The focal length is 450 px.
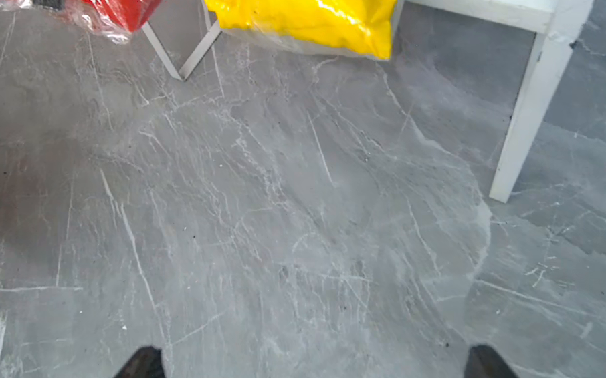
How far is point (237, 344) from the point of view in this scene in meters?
0.307

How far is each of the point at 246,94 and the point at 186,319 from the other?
0.175m

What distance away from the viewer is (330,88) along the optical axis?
14.90 inches

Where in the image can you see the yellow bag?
(320,1)

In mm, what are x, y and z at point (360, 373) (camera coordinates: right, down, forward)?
(35, 100, 287)

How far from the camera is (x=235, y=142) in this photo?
0.372 metres

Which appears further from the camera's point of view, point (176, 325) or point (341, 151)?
point (341, 151)

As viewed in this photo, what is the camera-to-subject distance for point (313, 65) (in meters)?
0.392

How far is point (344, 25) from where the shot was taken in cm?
15.3

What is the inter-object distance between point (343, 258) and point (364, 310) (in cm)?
3.5

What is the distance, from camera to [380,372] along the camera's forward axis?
28.5 cm

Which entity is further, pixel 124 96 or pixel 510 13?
pixel 124 96

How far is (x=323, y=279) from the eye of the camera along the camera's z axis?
313 mm

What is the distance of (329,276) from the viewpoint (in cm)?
31.4

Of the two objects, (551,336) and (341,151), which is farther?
(341,151)

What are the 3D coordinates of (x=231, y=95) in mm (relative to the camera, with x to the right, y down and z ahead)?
(-63, -79, 394)

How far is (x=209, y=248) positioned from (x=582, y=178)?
0.268 m

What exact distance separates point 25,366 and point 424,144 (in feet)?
1.016
